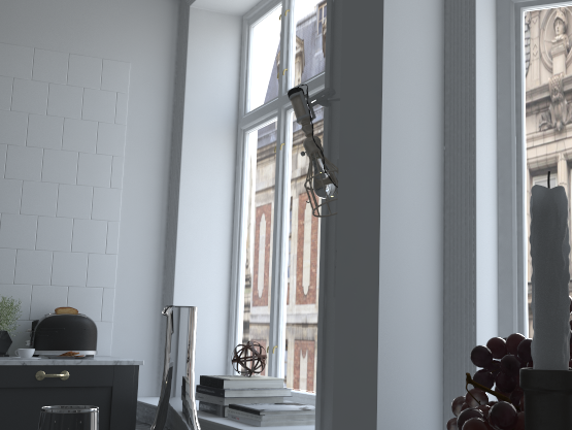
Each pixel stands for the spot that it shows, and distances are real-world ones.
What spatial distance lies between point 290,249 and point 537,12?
1.81 meters

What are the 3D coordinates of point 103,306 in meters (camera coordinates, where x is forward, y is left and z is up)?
(4.67, 0.89, -0.45)

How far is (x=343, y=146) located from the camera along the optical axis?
2.42 meters

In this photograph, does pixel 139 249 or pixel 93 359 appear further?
pixel 139 249

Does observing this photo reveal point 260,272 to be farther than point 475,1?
Yes

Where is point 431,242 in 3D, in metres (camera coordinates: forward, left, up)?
(2.55, -0.41, -0.08)

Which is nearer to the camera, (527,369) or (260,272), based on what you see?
(527,369)

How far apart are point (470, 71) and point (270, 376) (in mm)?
1759

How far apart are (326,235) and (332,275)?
14cm

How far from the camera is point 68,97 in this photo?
471 cm

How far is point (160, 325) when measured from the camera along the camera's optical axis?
15.7 ft

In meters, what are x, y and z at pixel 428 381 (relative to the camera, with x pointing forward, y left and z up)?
(2.49, -0.39, -0.45)

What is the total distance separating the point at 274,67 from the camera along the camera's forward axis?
4.64 meters

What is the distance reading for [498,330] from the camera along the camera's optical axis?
2.75 m

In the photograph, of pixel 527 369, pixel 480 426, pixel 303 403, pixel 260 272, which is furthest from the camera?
pixel 260 272

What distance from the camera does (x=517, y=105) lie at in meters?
2.83

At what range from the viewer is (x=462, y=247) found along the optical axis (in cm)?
260

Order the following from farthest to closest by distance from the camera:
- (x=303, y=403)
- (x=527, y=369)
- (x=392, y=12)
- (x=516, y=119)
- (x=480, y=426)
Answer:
(x=303, y=403) > (x=516, y=119) > (x=392, y=12) > (x=480, y=426) > (x=527, y=369)

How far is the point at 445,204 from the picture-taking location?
2.63 metres

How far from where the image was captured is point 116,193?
15.6 ft

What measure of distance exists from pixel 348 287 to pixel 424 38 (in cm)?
76

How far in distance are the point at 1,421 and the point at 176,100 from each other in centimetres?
186

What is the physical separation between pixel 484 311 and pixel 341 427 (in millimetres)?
592
